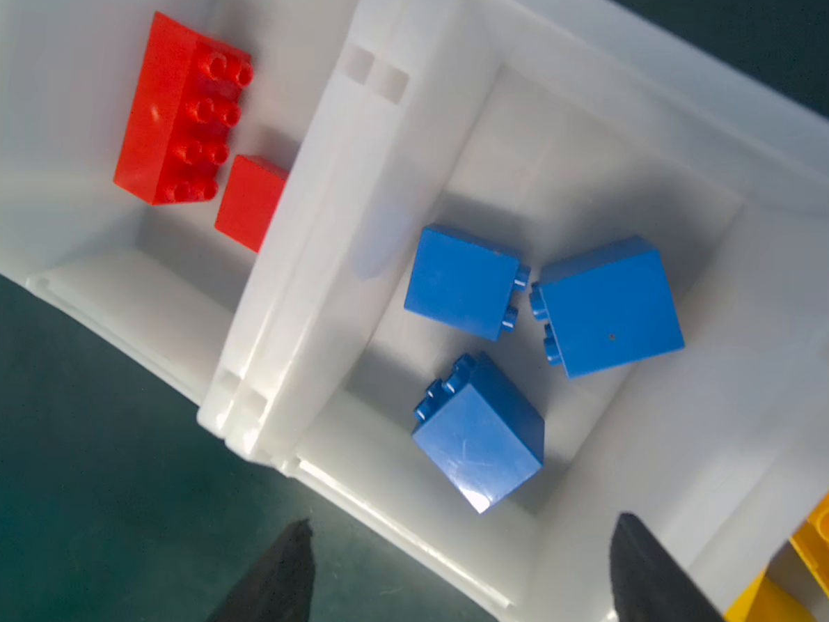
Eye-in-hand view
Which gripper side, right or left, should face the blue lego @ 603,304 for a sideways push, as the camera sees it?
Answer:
Right
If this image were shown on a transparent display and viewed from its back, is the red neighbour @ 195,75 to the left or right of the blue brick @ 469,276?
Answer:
Right
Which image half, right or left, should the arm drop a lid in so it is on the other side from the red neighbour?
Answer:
Right
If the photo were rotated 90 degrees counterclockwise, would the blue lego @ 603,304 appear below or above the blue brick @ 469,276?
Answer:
Above
